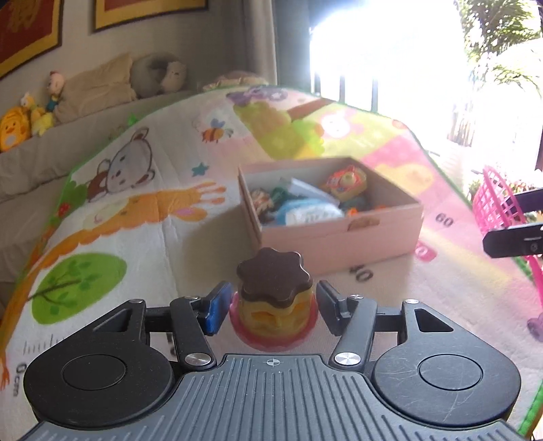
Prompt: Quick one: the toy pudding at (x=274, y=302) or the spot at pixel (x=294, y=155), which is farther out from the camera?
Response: spot at pixel (x=294, y=155)

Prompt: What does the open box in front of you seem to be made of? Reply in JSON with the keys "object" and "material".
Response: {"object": "open box", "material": "cardboard"}

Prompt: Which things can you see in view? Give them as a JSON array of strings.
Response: ["black gripper", "round yellow object with a brown top", "open box", "plastic-wrapped packets", "mat with cartoon prints", "sofa", "cushions", "soft toys", "framed pictures", "window"]

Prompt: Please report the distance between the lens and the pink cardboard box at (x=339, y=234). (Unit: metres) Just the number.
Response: 0.25

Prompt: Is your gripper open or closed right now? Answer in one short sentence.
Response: My gripper is partly open, with its fingers closed around an object.

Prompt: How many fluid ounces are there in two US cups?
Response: 16 fluid ounces

